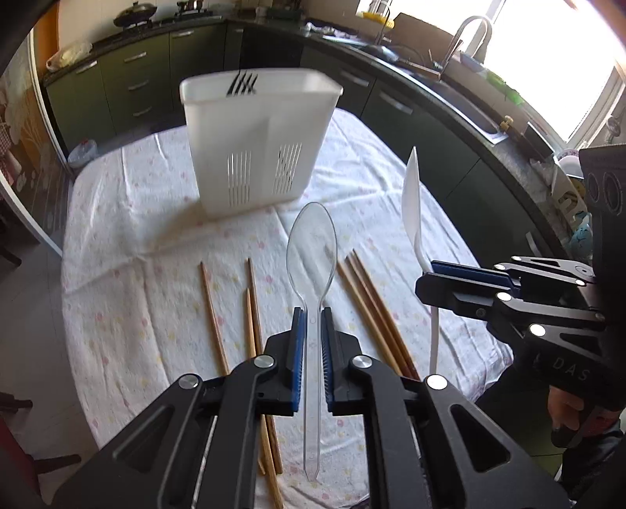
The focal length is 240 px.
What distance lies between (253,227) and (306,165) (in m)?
0.10

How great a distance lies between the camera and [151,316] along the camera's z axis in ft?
0.66

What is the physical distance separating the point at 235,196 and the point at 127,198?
0.17 m

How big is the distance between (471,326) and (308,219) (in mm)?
297

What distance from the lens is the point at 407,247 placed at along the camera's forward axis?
12.54 inches

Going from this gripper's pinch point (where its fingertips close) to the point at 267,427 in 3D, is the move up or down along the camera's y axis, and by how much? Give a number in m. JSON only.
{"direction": "down", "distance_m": 0.123}

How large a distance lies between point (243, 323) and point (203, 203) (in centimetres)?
13.5

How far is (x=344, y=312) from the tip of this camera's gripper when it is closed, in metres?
0.13

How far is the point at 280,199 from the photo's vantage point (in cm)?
29.6

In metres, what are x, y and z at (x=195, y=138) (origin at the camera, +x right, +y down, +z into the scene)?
(-0.095, -0.097, 0.165)

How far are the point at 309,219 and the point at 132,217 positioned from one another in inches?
10.03

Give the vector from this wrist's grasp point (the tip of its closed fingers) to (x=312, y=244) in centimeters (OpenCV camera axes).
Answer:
(0.1, -4.2, 0.7)

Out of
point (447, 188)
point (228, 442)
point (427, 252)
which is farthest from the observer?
point (447, 188)

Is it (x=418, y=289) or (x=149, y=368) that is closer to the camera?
(x=418, y=289)

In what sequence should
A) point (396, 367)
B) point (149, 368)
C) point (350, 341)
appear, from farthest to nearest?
point (396, 367) > point (149, 368) > point (350, 341)

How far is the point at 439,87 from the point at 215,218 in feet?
3.53

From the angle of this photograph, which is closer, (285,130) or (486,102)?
(285,130)

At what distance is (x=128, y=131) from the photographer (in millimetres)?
1188

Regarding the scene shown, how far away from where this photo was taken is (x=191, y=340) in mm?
204

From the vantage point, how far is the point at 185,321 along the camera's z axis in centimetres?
21.1

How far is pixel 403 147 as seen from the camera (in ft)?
2.19

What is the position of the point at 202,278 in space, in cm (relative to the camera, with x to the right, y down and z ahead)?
(-11.4, 2.3, 23.6)

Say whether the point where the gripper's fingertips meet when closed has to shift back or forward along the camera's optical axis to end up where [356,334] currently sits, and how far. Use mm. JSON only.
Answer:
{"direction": "forward", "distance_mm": 113}

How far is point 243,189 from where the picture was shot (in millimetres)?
248

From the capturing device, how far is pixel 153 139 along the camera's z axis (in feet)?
1.05

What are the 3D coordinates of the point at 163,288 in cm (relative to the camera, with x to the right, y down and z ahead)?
(-15.6, 3.4, 21.9)

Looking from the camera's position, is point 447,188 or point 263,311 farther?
point 447,188
